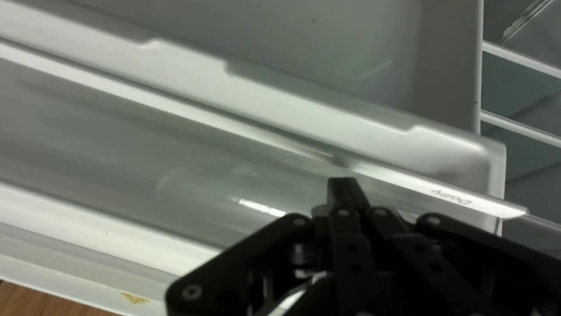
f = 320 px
Find the real distance, not the image one, between the spot at column 323, row 56 and the spot at column 494, row 240.
1. 296 mm
2. 598 mm
1
The spot at column 235, row 263 vs the spot at column 247, row 38: is the first one farther from the camera?
1. Yes
2. No
2
Tell me how far into the scene the spot at column 204, row 51 sits, measured from the camera.
1. 668 mm
2. 118 mm
3. 375 mm
4. 211 mm
4
The spot at column 309, row 124 from the spot at column 204, row 51, distance?
1. 193 mm
2. 44 mm
3. 92 mm
4. 406 mm
3
The spot at column 494, row 240 closer than 200 mm to the lens?
1. Yes
2. No
1
Camera-to-spot at column 309, row 124 range?
1. 100 mm
2. 63 mm
3. 157 mm
4. 247 mm
4
